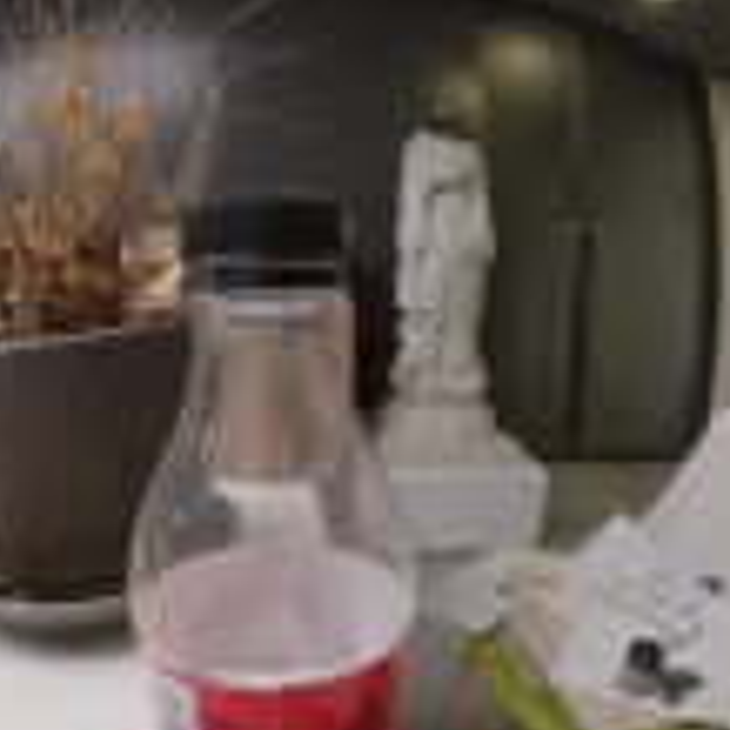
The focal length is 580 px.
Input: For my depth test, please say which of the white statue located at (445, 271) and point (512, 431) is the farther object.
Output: point (512, 431)
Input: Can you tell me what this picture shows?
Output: A clear bottle with a red label stands in front of a potted dried plant, with a pale carved statue on a pedestal and some scattered papers behind it.
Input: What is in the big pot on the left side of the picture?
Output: A dried-looking plant
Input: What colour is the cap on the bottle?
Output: Black
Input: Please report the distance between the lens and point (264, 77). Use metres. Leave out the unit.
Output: 2.34
